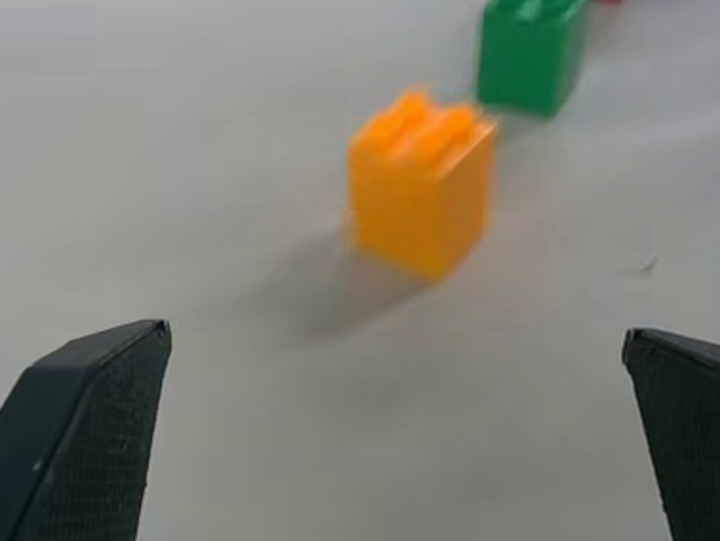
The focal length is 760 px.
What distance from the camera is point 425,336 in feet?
0.661

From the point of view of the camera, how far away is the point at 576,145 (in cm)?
26.2

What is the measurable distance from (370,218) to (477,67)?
0.094 m

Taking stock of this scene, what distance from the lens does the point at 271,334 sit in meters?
0.207

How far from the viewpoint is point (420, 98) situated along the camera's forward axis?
0.226 metres

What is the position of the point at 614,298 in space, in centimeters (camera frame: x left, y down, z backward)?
(-6.9, 0.8, -20.5)

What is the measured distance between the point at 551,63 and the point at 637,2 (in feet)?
0.339

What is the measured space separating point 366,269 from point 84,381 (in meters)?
0.155

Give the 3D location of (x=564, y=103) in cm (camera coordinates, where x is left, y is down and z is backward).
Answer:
(-7.6, -6.2, -28.3)

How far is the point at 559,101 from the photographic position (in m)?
0.277

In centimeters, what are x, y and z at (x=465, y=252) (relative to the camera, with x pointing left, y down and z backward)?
(-3.1, -0.5, -22.5)

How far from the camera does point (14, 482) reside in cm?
6.1

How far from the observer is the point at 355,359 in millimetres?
197

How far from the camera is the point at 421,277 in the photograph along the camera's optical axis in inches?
8.67

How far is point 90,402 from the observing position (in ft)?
0.236
